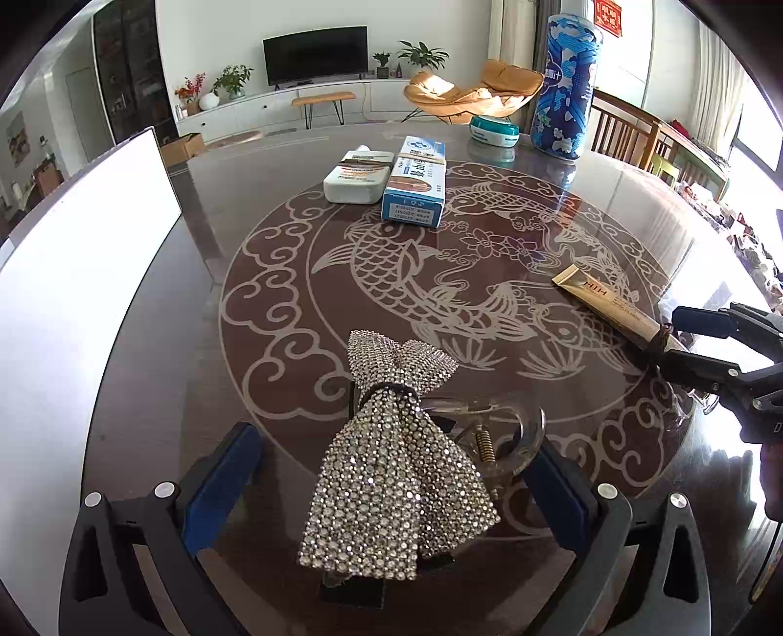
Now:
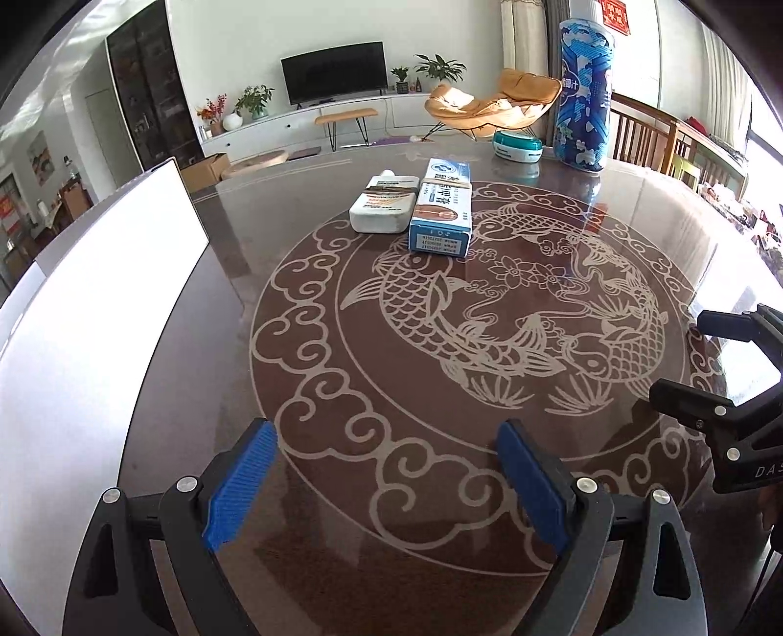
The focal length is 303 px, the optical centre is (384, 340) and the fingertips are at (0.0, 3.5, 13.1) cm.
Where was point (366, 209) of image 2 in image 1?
[340, 179]
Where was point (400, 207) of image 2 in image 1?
[374, 179]
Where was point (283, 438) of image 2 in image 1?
[251, 399]
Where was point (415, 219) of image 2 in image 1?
[388, 189]
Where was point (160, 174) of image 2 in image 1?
[137, 143]
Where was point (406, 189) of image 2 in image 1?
[381, 163]
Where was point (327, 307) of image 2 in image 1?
[298, 271]
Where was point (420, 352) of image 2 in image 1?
[390, 314]
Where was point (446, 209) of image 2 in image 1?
[420, 181]
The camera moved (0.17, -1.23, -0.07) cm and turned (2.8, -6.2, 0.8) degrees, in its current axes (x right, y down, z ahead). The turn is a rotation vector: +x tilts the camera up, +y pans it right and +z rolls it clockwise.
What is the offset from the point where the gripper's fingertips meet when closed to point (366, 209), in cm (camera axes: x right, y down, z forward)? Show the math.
In image 1: (340, 179)
Lens distortion: too large to triangulate
Estimated depth: about 22.5 cm
Right of the camera: about -1.4 cm
Down from the camera: about -10.4 cm
Offset = (right, down, depth) - fingertips = (-1.4, -10.4, 22.5) - (0.0, 3.5, 13.1) = (-1.4, -13.9, 9.4) cm
Between the fingers? no
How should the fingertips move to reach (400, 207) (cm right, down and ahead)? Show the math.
In image 1: (374, 179)
Lens distortion: too large to triangulate
Estimated depth: about 22.3 cm
Right of the camera: about 1.3 cm
Down from the camera: about -10.5 cm
Offset = (right, down, depth) - fingertips = (1.3, -10.5, 22.3) - (0.0, 3.5, 13.1) = (1.3, -14.0, 9.2) cm
Between the fingers? no
